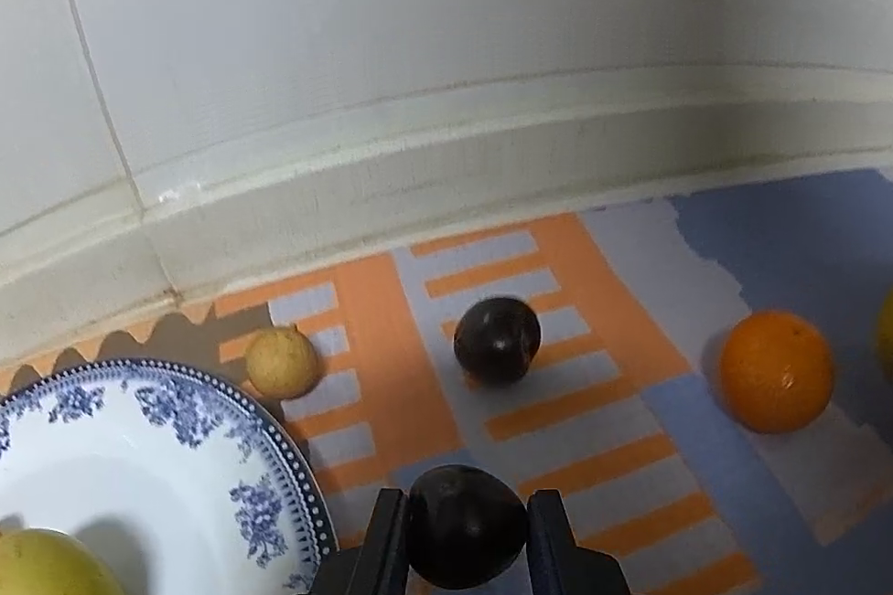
1. Could you estimate how far the small tan fruit is from the camera?
1: 311 mm
2: 180 mm
2: 180 mm
2. The small tan fruit — how wide is it in reality?
1: 27 mm
2: 40 mm
1: 27 mm
3. Work out how far the dark plum is from the camera's viewpoint.
1: 414 mm
2: 213 mm
3: 109 mm
3: 109 mm
4. So how far is the dark plum at x=466, y=536 from the blue-patterned white plate at x=126, y=436?
1: 67 mm
2: 139 mm
2: 139 mm
